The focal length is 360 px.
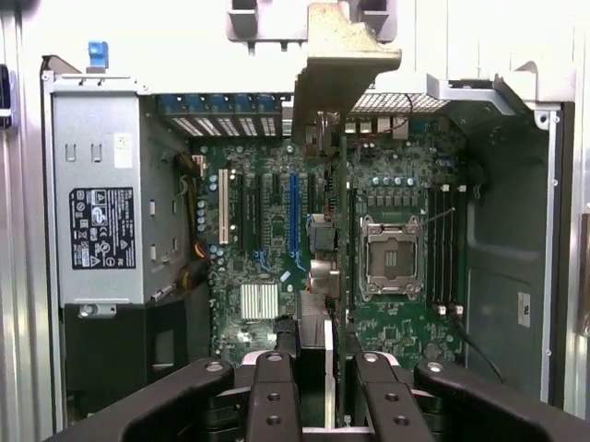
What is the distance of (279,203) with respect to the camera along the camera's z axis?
429 mm

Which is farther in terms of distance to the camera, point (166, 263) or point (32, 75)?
point (32, 75)

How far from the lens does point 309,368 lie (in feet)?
0.375

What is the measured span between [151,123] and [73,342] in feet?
0.616

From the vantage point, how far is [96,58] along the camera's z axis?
283mm

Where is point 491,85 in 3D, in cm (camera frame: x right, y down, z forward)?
(16.4, -11.6, 29.7)

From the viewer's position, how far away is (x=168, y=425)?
8.5 centimetres

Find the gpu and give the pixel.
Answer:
[344, 268]

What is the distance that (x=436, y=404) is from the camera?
0.097 meters

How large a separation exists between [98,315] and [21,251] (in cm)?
24.2

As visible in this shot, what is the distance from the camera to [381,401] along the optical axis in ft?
0.272

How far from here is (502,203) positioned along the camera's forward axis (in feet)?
1.197

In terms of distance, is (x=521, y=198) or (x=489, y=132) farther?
(x=489, y=132)

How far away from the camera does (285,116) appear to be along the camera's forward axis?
33.4cm

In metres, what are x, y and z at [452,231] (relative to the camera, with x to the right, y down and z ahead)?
(0.190, 0.007, 0.434)

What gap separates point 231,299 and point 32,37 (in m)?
0.398

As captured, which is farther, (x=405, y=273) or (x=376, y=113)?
(x=405, y=273)

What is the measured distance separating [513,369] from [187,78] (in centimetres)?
38.8
